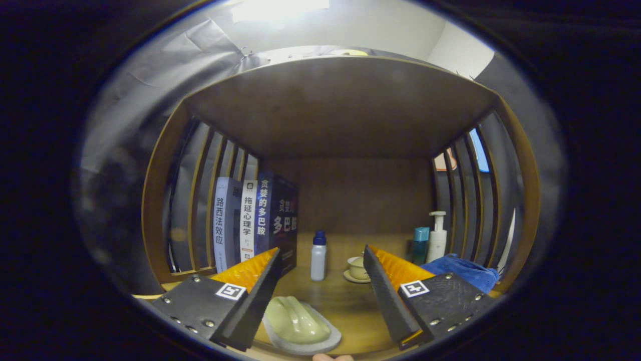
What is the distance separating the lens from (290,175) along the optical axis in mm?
487

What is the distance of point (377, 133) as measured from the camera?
344 millimetres

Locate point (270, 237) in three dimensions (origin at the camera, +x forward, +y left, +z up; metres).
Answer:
(0.288, 0.102, -0.111)

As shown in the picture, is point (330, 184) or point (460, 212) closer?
point (460, 212)

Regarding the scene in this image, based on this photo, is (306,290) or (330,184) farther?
(330,184)

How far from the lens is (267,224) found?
29.0 cm

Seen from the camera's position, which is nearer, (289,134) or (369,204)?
(289,134)

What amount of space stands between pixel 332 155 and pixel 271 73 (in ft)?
1.06

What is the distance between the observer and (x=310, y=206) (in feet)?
1.50

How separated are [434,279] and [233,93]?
0.36 meters

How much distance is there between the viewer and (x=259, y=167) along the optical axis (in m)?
0.50

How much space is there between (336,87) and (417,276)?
283mm

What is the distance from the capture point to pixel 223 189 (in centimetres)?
29.3

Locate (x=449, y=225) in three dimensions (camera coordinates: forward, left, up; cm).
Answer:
(31.6, -32.1, -11.2)

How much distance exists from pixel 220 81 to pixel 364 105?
0.26 metres

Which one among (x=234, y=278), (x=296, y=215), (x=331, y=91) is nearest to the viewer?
(x=234, y=278)

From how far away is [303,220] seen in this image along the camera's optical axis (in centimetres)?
45.0

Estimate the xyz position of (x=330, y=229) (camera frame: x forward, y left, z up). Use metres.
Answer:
(0.434, -0.020, -0.134)

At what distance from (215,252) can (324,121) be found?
390mm

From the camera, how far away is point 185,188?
0.42 meters

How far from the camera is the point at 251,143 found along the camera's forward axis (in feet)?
1.31

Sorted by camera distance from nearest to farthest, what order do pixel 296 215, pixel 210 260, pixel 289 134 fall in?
pixel 210 260
pixel 289 134
pixel 296 215

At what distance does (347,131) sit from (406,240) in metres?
0.37
